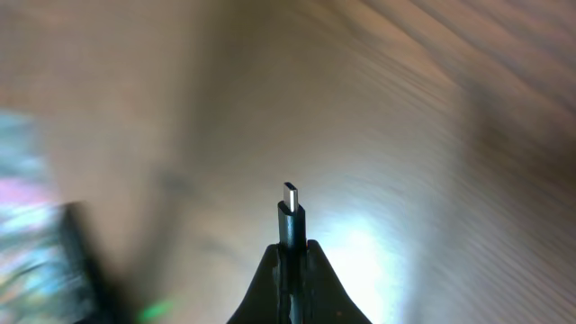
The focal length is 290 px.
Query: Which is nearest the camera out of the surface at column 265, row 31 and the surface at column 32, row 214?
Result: surface at column 265, row 31
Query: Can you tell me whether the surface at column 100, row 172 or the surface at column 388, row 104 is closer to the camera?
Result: surface at column 388, row 104
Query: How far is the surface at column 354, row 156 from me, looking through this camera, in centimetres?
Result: 19.2
